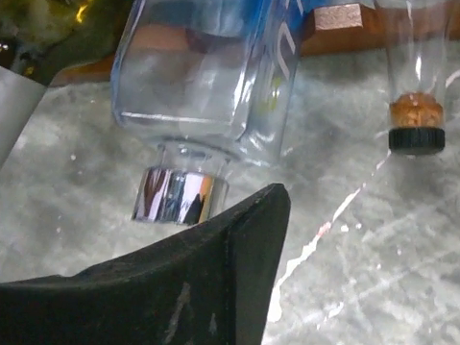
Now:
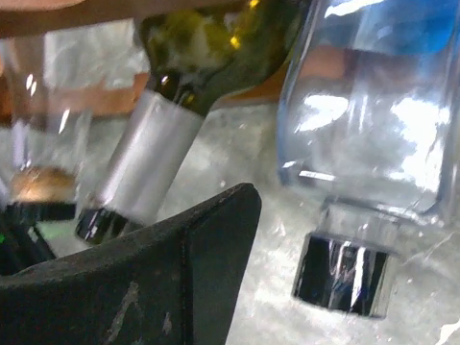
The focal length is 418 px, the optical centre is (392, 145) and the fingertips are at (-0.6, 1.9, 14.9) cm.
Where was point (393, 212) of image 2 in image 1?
[217, 147]
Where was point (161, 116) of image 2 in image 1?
out of view
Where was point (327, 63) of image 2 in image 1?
[157, 32]
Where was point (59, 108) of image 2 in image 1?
out of view
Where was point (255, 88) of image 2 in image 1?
[102, 62]
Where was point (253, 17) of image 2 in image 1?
out of view
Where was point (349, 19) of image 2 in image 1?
out of view
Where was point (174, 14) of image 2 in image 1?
out of view
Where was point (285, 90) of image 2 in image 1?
[119, 52]
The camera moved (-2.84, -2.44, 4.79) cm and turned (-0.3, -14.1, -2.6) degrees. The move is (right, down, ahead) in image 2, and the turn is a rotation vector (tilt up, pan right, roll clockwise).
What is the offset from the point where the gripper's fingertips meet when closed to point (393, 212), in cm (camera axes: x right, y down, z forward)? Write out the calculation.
Same point in image 1: (217, 147)
Lens distortion: small
With the camera's turn undone = (217, 147) rotated by (0.3, 14.1, 2.6) degrees = (329, 140)
Disparity in y = 140 − 212 = -72 px
Pixels from centre = 140 − 145 = -5 px
Depth = (focal length × move down − pixels from centre × move ahead) ÷ disparity = (418 × (-2.44) − (-5) × 4.79) ÷ (-72) = (-1019.92 − (-23.95)) ÷ (-72) = -995.97 ÷ (-72) = 13.8 cm
Right of the camera = (x − centre x) × depth ÷ focal length = (393 − 392) × 13.8 ÷ 418 = 0.0 cm
Down from the camera = (y − centre y) × depth ÷ focal length = (212 − 145) × 13.8 ÷ 418 = 2.2 cm
From the fingertips = (right, down, depth) − fingertips = (0.0, 2.2, 13.8) − (-0.6, 1.9, 14.9) = (0.6, 0.3, -1.1) cm
Between the fingers? yes
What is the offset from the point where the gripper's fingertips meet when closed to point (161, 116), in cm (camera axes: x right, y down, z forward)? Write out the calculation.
Same point in image 1: out of view, so can't triangulate
Estimated depth ≈ 18.1 cm
Right of the camera = (x − centre x) × depth ÷ focal length = (161 − 392) × 18.1 ÷ 418 = -10.0 cm
Down from the camera = (y − centre y) × depth ÷ focal length = (116 − 145) × 18.1 ÷ 418 = -1.3 cm
From the fingertips = (right, down, depth) − fingertips = (-10.0, -1.3, 18.1) − (-0.6, 1.9, 14.9) = (-9.4, -3.2, 3.2) cm
Between the fingers? no
